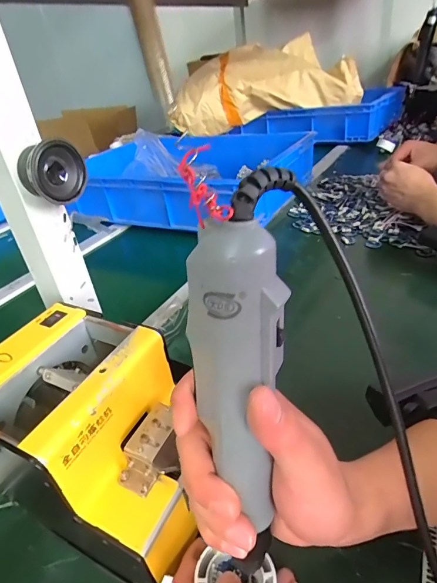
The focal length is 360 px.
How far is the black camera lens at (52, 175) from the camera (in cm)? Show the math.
Edges: (17, 170), (86, 170)
True span ≈ 6.1 cm
Apparent span = 86 − 17 = 69 px
Depth = focal length × true span / apparent span = 360 × 6.1 / 69 = 31.8 cm
